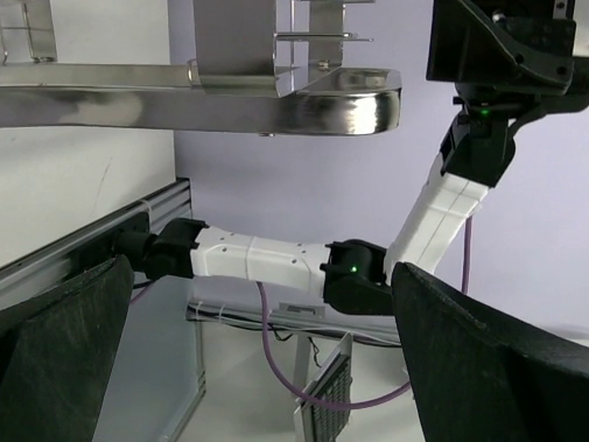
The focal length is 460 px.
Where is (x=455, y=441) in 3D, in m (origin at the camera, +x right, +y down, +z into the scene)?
(0.034, 0.047, 0.099)

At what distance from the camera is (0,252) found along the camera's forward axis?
0.498 meters

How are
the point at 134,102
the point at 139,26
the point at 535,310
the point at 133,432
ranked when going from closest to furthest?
the point at 134,102
the point at 139,26
the point at 133,432
the point at 535,310

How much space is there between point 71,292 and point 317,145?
0.812m

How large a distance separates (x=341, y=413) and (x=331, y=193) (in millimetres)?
504

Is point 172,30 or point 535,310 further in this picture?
point 535,310

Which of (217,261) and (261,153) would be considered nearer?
(217,261)

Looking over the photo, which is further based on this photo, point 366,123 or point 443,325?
point 366,123

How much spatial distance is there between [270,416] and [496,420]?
1.264m

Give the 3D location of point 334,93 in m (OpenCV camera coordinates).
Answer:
(0.018, -0.058, 0.208)

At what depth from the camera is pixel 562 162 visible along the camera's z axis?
0.858 metres

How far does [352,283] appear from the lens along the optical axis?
58.8 cm

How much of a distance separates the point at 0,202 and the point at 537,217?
2.948 feet

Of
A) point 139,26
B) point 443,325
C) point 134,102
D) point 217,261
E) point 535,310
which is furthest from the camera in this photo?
point 535,310

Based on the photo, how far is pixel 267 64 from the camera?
0.529 ft

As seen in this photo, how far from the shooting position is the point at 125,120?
22.0cm

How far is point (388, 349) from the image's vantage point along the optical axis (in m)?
1.028

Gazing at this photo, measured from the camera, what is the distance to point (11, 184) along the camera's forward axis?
50.3cm

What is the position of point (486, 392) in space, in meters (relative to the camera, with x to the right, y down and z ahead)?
(0.035, 0.031, 0.084)

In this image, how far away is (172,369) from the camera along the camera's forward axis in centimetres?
98.6

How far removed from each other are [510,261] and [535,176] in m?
0.181

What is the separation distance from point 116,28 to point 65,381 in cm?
68.8

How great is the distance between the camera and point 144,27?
745mm
